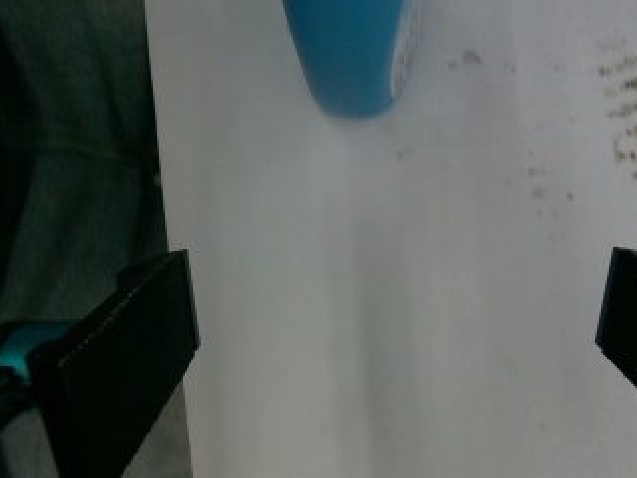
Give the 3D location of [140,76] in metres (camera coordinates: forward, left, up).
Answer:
(0.327, 0.130, 0.119)

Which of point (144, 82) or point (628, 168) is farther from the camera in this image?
point (144, 82)

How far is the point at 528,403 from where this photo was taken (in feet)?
0.636

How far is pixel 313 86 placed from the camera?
0.613 ft

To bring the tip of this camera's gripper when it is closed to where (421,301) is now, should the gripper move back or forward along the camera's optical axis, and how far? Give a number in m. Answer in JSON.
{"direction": "forward", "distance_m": 0.093}

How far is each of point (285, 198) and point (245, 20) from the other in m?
0.096

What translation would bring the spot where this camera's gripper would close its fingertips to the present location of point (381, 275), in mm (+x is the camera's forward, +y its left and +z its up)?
(96, -13, -11)

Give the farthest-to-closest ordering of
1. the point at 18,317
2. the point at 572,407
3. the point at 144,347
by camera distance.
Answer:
the point at 18,317 → the point at 572,407 → the point at 144,347

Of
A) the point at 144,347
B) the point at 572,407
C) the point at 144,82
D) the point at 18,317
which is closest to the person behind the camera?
the point at 144,347

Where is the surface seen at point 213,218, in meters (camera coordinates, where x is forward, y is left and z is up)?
(0.221, 0.052, 0.010)

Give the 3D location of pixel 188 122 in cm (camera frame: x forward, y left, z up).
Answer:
(22.7, 6.6, 6.0)

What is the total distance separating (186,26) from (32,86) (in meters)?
0.137

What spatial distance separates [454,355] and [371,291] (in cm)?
4.9

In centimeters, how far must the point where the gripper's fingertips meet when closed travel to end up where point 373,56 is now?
8.6

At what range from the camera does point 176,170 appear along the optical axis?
0.226 metres

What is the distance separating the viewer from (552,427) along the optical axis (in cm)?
19.2

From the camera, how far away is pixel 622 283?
88 millimetres

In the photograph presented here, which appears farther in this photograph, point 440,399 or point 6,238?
point 6,238

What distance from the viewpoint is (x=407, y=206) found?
0.684 ft

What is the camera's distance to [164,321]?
0.089 m

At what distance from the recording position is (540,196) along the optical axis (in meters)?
0.200

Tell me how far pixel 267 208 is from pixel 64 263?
15.4cm

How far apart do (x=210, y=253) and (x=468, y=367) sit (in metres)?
0.137

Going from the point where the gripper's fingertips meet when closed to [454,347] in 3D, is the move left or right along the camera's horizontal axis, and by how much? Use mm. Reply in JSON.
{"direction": "right", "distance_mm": 48}

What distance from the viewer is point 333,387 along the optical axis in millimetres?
207
